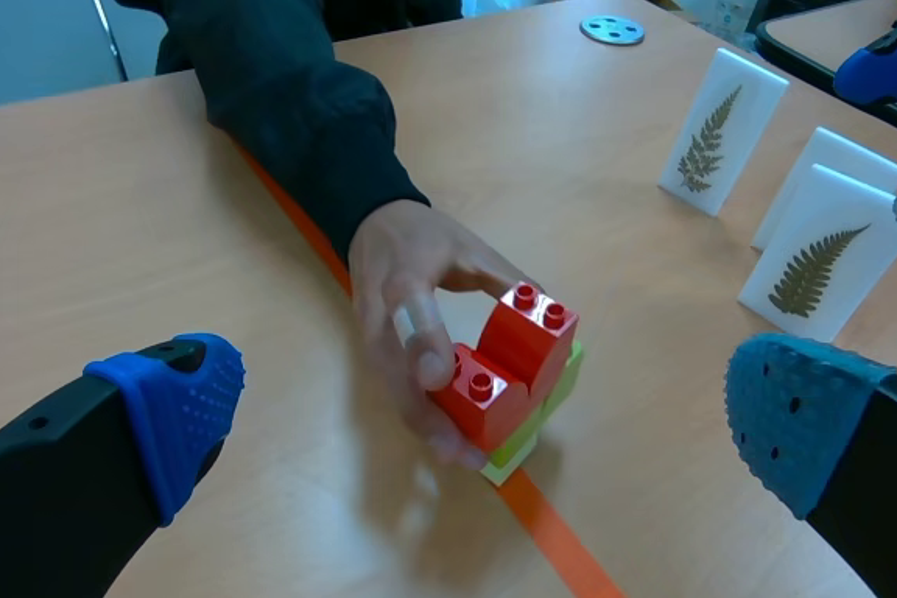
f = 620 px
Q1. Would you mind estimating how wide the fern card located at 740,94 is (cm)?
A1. 5.1

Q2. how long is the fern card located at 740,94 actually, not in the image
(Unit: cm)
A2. 11.1

